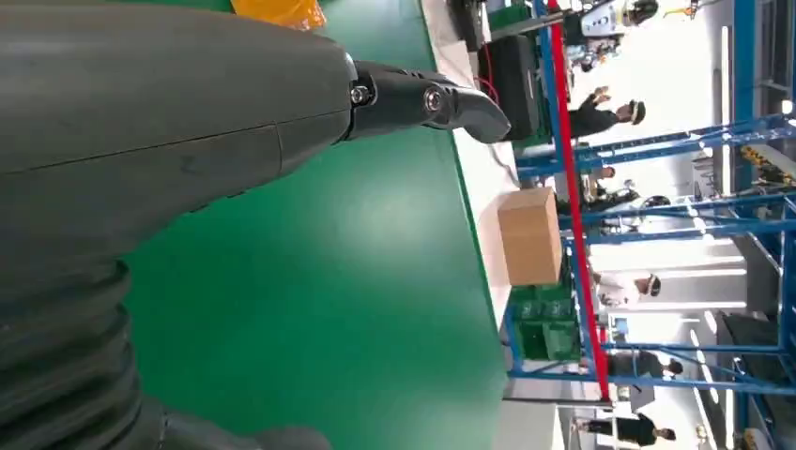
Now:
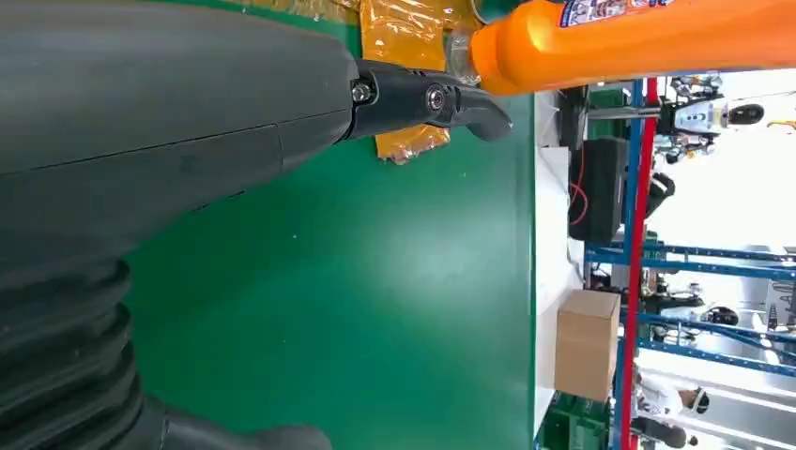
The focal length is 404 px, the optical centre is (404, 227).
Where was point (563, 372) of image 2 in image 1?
[514, 265]
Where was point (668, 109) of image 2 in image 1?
[575, 19]
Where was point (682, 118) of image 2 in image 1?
[589, 25]
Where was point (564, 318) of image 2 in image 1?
[504, 217]
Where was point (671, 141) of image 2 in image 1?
[583, 50]
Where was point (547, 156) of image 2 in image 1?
[447, 54]
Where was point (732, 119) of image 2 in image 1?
[633, 17]
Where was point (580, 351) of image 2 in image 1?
[525, 242]
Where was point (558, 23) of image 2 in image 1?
out of view
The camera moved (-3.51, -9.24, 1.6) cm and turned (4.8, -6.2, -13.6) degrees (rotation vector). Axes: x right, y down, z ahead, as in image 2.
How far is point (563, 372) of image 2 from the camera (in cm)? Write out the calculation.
Same point in image 1: (514, 265)
Lens distortion: small
Without the rotation = (514, 265) rotated by (-4.8, 6.2, 13.6) degrees = (547, 333)
Parallax in y = 333 - 372 = -39 px
Pixels from centre = 333 - 227 = 106 px
Depth = (focal length × move down - pixels from centre × move ahead) / parallax = (404 × (-9.24) - 106 × 1.6) / (-39) = (-3732.96 - 169.6) / (-39) = -3902.56 / (-39) = 100.1 cm
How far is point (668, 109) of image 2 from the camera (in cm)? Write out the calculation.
Same point in image 1: (575, 19)
Lens distortion: small
Without the rotation = (575, 19) rotated by (-4.8, 6.2, 13.6) degrees = (664, 101)
Parallax in y = 101 - 109 = -8 px, too small to triangulate
Estimated depth ≈ 331.7 cm
